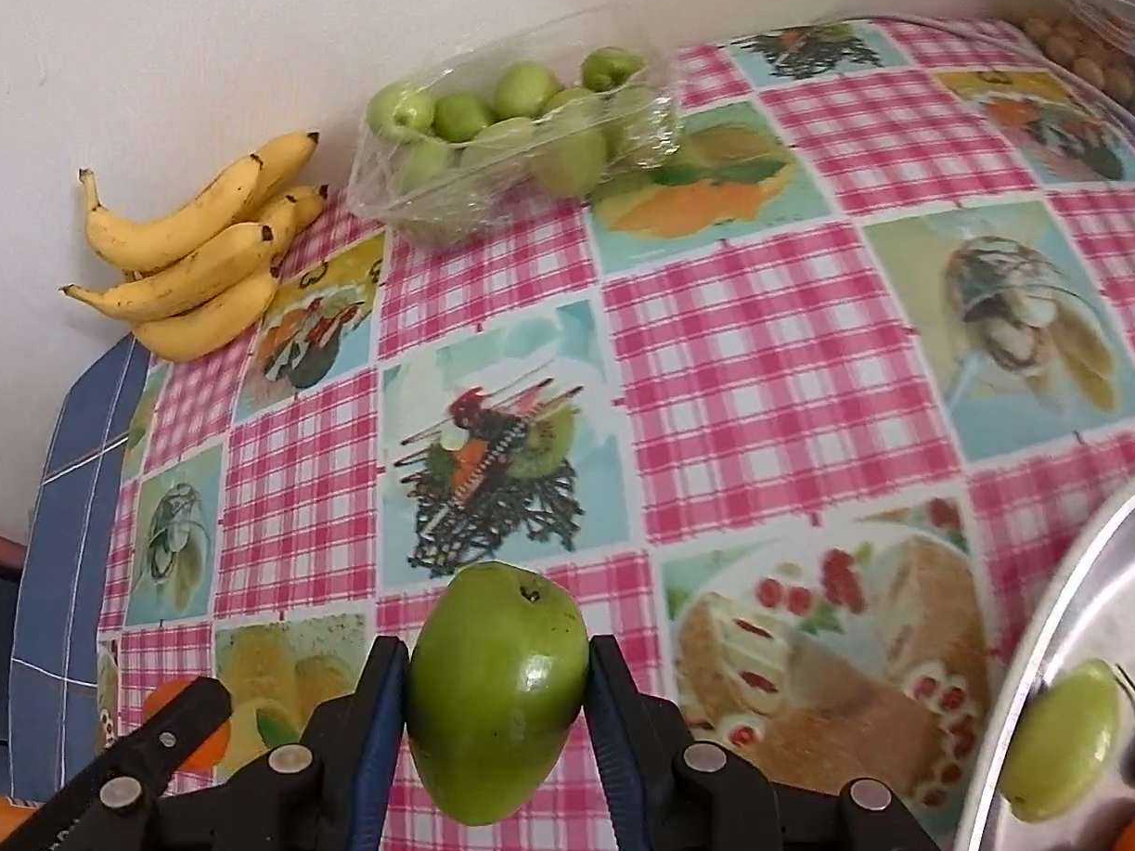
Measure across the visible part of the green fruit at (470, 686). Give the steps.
True size ~ 3.4 cm
Edge pixels: (410, 661), (570, 728)
Size in pixels = sqrt((570 - 410)**2 + (728 - 661)**2) = 173 px
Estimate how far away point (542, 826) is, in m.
0.185
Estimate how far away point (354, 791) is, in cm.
7.0
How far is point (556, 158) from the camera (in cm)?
23.4
